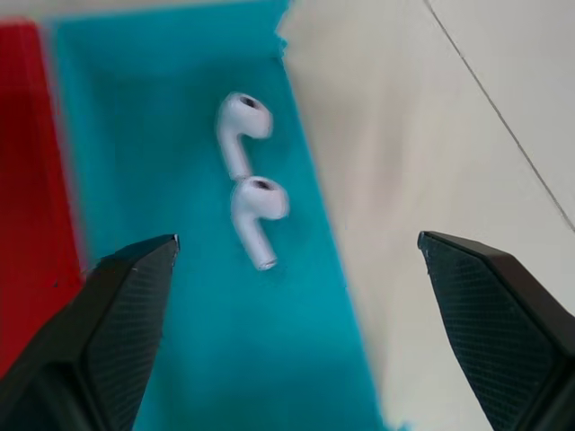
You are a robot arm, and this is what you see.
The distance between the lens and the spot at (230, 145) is 153 millimetres.
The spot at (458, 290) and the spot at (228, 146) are 106 millimetres apart.
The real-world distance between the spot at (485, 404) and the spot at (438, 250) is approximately 35 millimetres.
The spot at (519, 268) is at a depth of 71 millimetres.
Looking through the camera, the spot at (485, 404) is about 73 millimetres away.
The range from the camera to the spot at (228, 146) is 153 millimetres.
